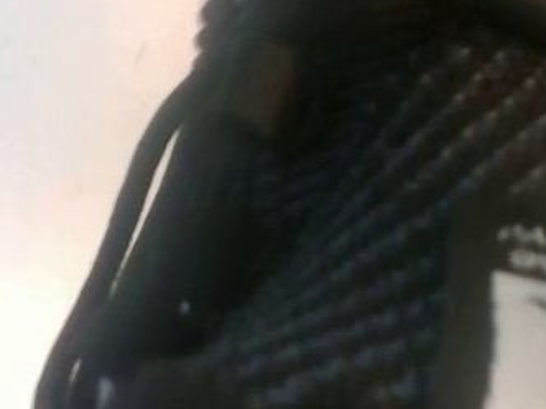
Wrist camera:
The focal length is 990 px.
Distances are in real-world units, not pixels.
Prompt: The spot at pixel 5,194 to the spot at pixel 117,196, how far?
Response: 3.6 cm

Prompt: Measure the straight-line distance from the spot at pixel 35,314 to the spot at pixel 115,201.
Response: 4.4 cm

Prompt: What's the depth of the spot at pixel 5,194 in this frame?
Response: 31.9 cm

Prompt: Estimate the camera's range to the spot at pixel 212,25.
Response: 33.3 cm

